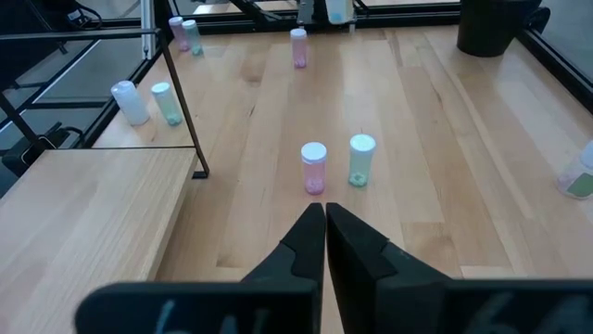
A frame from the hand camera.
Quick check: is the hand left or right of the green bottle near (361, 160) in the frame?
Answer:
Left
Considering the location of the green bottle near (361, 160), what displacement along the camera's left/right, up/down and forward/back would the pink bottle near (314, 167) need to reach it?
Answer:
5.1 cm to the right, 0.7 cm up and 0.7 cm forward
